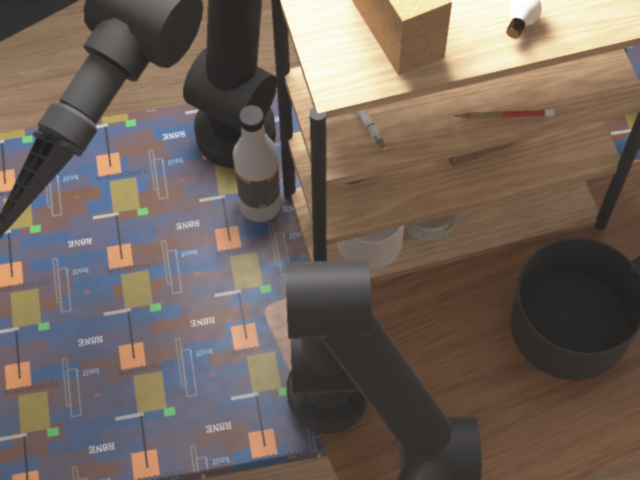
Operator: Would you say the bulb seen at (522, 16) sits under 2 m away from the camera?
Robot: yes
Operator: Distance of the bottle seen at (256, 168) from the lens? In meters, please.
Robot: 1.65 m
Operator: Tell me the distance from the camera to the point at (152, 297). In meters, please.
Robot: 1.72 m
Operator: I want to know how far the pencil seen at (506, 114) is from the camera. In meters, please.
Robot: 1.48 m
